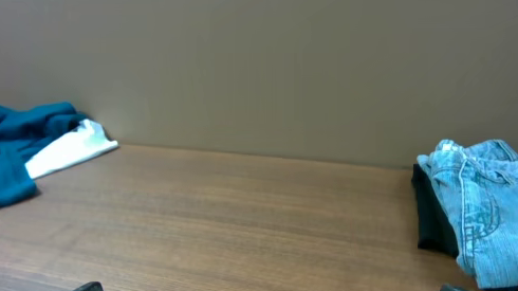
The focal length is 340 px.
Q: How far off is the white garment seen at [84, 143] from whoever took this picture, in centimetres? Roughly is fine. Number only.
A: 67
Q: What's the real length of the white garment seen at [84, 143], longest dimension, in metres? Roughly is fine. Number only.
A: 0.15
